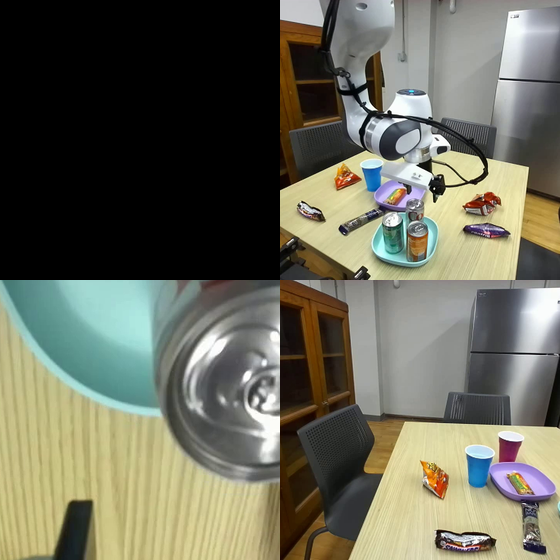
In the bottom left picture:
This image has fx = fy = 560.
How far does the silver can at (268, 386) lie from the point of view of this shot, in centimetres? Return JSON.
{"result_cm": 13.4}
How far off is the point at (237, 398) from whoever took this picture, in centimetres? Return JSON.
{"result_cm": 13.6}
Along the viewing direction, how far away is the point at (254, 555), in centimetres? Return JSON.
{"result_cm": 31.0}
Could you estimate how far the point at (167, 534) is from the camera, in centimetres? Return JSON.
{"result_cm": 30.3}
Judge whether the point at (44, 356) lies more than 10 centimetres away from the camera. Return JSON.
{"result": true}
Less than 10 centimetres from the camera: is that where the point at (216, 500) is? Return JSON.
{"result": false}
